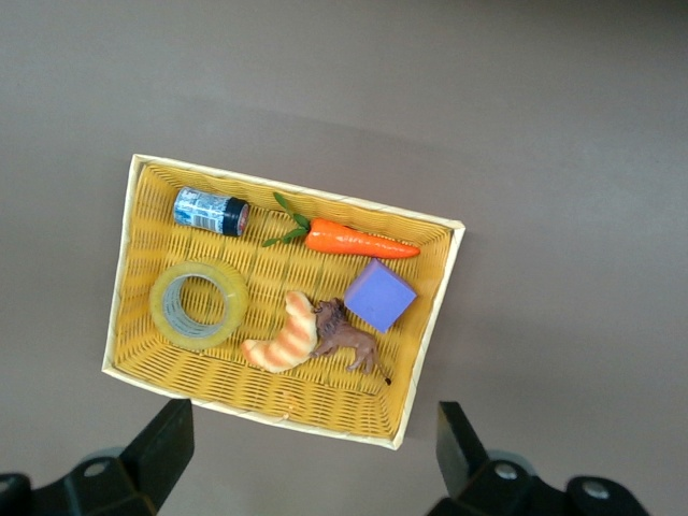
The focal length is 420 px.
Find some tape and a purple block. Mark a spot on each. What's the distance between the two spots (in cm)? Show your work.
Tape: at (195, 335), depth ≈ 52.1 cm
Purple block: at (378, 296), depth ≈ 49.4 cm
Offset in the image plane ≈ 23.5 cm
Depth offset = 52.1 - 49.4 = 2.7 cm
Straight-line distance = √(offset in the image plane² + depth offset²) = √(23.5² + 2.7²) = 23.7 cm
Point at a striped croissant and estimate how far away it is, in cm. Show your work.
Location: (281, 354)
Edges: (260, 366), (312, 309)
Size in pixels = √((312 - 260)² + (366 - 309)²) = 77 px
Actual size ≈ 10.4 cm
Depth = focal length × actual size / size in pixels = 420 × 10.4 / 77 = 56.7 cm
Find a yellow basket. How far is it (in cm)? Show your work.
Location: (318, 398)
Edges: (117, 268), (430, 337)
Size in pixels = √((430 - 117)² + (337 - 268)²) = 321 px
Actual size ≈ 38.6 cm
Depth = focal length × actual size / size in pixels = 420 × 38.6 / 321 = 50.5 cm
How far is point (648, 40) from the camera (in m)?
0.50
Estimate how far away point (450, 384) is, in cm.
56.5
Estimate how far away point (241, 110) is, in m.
0.53
